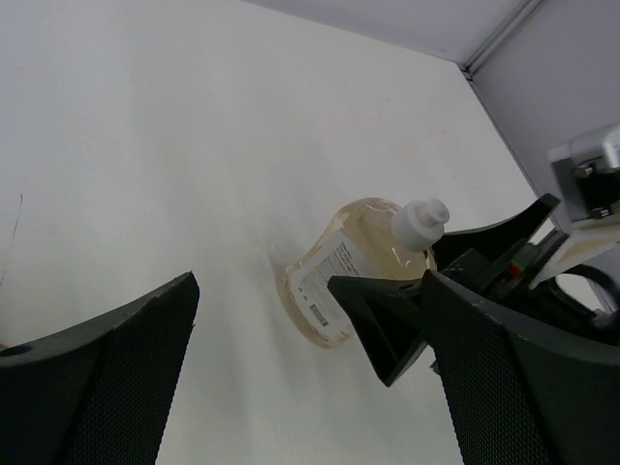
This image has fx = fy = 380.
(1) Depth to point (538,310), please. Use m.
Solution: 0.187
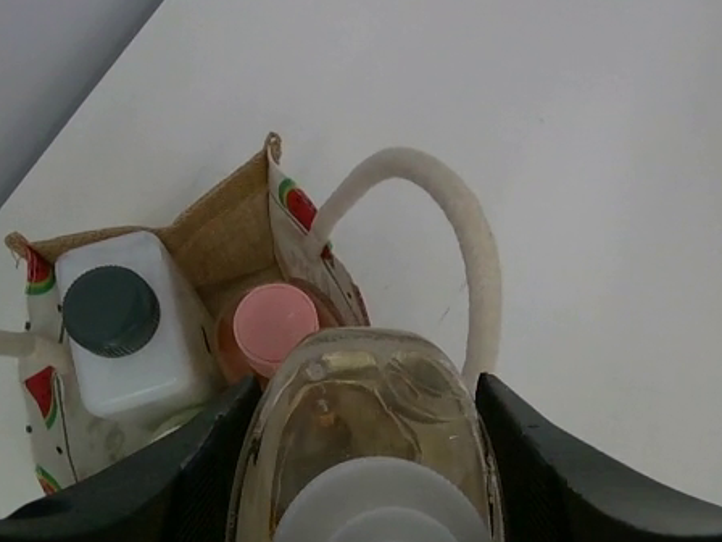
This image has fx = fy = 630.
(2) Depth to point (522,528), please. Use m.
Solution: 0.097
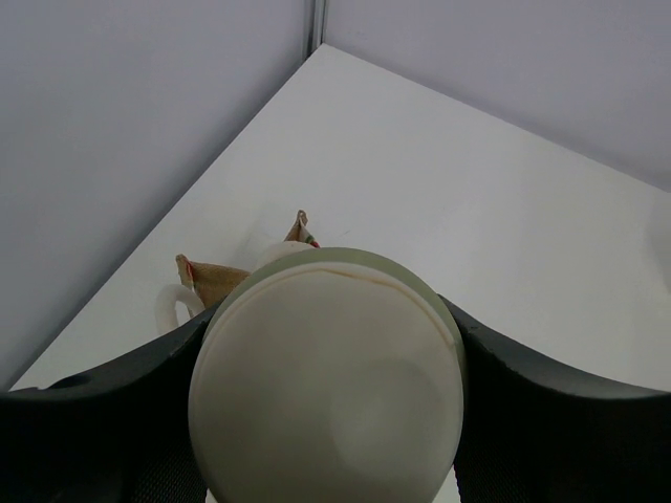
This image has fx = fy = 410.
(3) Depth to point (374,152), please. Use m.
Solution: 0.606
